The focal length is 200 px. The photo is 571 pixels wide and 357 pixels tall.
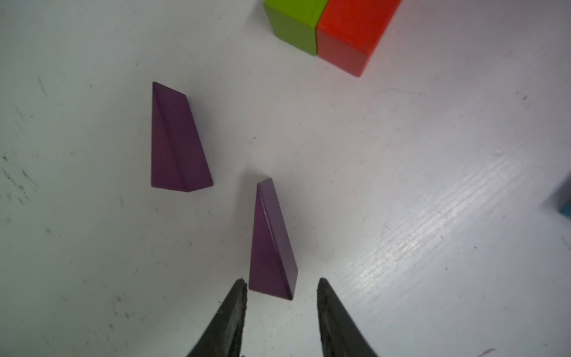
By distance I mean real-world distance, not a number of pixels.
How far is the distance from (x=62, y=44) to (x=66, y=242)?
16.0 cm

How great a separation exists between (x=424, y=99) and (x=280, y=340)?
175mm

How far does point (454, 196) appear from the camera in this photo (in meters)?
0.114

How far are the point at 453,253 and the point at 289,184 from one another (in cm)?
10.3

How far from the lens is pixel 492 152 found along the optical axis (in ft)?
0.355

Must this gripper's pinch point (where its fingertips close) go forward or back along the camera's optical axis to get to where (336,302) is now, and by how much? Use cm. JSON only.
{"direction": "back", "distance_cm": 1.9}

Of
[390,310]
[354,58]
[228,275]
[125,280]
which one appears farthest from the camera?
[125,280]

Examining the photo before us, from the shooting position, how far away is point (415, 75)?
11.3 cm

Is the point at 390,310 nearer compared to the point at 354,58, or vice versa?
the point at 354,58

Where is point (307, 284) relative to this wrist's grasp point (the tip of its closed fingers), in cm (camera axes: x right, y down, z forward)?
(1.7, 1.9, 4.1)

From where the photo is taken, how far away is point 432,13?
10.9 cm

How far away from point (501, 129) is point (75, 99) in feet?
0.972

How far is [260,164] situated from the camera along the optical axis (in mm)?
136

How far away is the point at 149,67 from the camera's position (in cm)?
14.9

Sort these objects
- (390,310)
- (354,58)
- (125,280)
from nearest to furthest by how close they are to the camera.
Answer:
(354,58) → (390,310) → (125,280)

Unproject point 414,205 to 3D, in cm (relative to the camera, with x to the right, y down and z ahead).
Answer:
(7.8, 1.7, 11.8)

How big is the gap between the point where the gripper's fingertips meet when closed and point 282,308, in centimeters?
6.0

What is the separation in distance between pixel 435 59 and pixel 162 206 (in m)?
0.201

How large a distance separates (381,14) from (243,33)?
0.084m

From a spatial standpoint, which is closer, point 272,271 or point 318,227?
point 272,271

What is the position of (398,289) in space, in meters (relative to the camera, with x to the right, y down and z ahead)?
(0.073, 0.066, 0.124)

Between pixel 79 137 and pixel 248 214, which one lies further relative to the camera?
pixel 79 137

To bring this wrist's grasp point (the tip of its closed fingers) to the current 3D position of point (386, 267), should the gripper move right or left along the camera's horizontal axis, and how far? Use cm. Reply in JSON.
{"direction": "right", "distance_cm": 6.5}

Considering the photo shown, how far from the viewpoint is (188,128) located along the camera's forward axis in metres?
0.135

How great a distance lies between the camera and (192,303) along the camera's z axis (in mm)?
158

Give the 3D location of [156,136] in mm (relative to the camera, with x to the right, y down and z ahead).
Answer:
(-74, -22, 118)

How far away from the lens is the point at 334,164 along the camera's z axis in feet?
0.413
